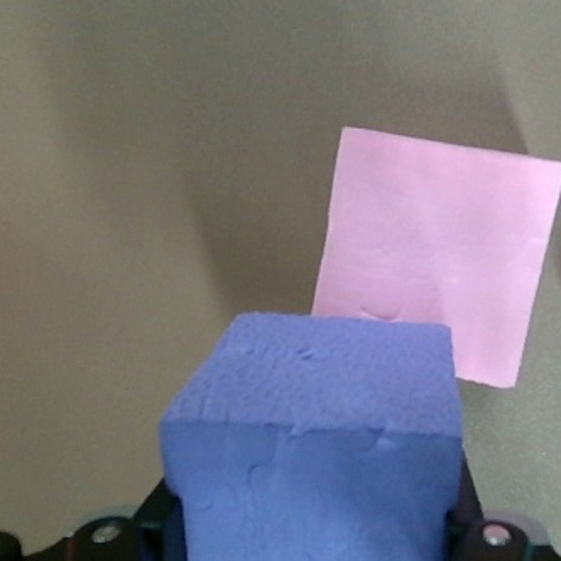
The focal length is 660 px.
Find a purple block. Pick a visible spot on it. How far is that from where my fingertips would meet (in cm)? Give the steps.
Where the fingertips would meet: at (324, 496), depth: about 16.4 cm
Purple block: at (313, 436), depth: about 12.3 cm
Forward = object depth - fingertip depth = 12.3 - 16.4 = -4.1 cm
Right of the fingertips: about 0.1 cm
Down from the fingertips: about -2.7 cm
Distance = sqrt(forward^2 + right^2 + down^2) = sqrt((-4.1)^2 + 0.1^2 + (-2.7)^2) = 4.9 cm
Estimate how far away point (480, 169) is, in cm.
17.4
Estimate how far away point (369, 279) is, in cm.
18.0
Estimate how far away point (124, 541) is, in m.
0.111
